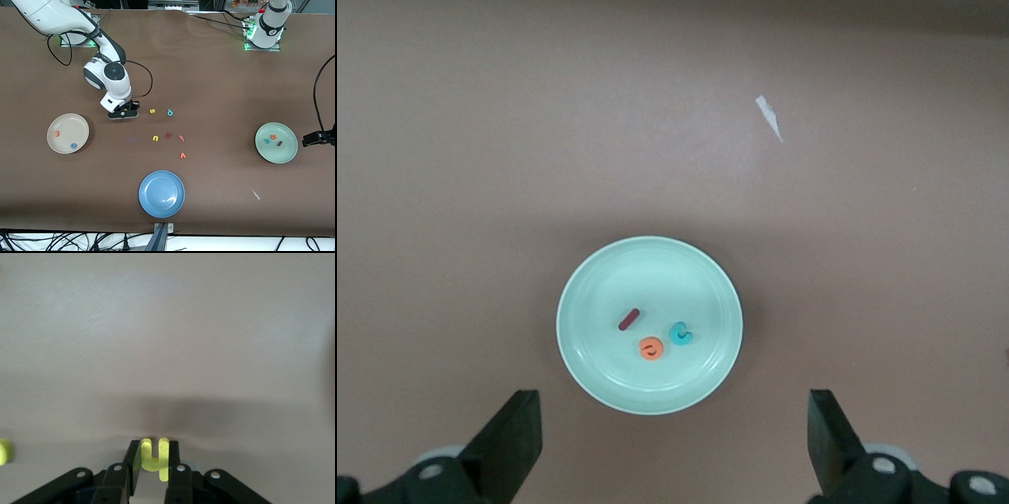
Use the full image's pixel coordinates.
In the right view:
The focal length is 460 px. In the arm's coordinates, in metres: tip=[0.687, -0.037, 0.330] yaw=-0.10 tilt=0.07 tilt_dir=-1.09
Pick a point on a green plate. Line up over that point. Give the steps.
Green plate: at (601, 375)
Where the gripper would land: (683, 243)
Offset right in the picture ≈ -0.095 m
Offset up in the picture ≈ -0.147 m
Picture right, in the arm's axes = (cos(yaw), sin(yaw)) = (cos(-0.10), sin(-0.10)) = (0.995, -0.100)
Picture up, in the arm's axes = (-sin(yaw), cos(yaw)) = (0.100, 0.995)
Move = offset right · picture right + offset up · picture up = -0.095 · (0.995, -0.100) + (-0.147) · (0.100, 0.995) = (-0.109, -0.137) m
Goal = tip + move = (0.687, -0.037) + (-0.109, -0.137) = (0.578, -0.174) m
Distance to move = √((-0.109)² + (-0.137)²) = 0.175 m
Lined up before moving (within 0.02 m)? 0.175 ≥ 0.02, so no
